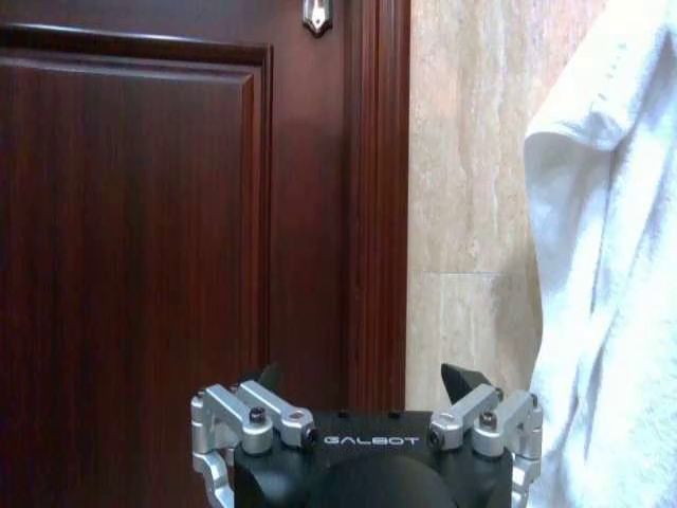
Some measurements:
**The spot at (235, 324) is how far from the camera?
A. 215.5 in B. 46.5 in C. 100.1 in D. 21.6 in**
D

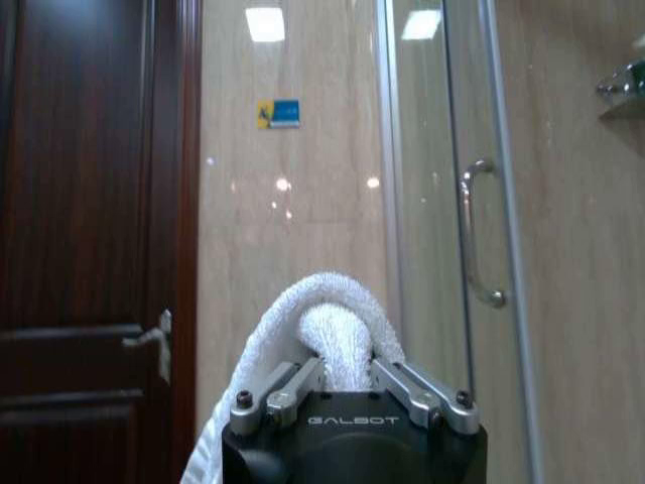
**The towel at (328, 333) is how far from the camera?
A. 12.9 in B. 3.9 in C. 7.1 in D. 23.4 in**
C

